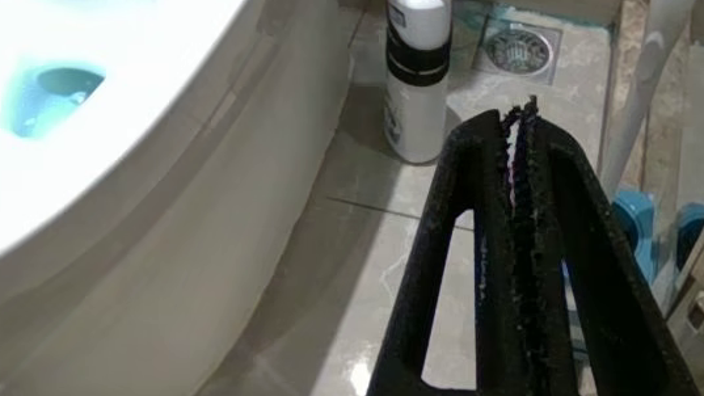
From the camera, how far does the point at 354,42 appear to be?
3.507 ft

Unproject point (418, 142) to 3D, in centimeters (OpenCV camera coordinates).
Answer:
(7.3, -6.1, 91.6)

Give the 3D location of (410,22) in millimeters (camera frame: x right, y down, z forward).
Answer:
(55, -165, 788)

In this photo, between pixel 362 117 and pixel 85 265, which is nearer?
pixel 85 265

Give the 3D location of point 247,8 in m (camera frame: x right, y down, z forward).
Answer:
(-0.064, -0.117, 0.524)

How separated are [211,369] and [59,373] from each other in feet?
0.517

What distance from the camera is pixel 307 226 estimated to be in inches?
35.69

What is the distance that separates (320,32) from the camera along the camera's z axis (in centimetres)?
87.4

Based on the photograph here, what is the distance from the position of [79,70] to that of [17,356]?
0.897 ft

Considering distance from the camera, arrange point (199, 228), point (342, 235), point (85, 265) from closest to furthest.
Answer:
point (85, 265) < point (199, 228) < point (342, 235)

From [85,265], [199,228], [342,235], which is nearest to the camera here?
[85,265]

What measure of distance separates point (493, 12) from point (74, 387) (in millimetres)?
696

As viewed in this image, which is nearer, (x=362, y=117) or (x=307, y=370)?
(x=307, y=370)

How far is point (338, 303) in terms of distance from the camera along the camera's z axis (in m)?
0.849

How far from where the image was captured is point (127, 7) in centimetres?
67.4

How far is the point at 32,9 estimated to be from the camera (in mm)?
699

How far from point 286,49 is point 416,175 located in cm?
23.5

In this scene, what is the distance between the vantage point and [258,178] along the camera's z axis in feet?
2.615

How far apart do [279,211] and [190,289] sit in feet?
0.480

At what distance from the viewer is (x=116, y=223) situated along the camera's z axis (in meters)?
0.478

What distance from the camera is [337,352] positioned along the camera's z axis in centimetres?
81.6

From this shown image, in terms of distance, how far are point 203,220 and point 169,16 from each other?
258mm
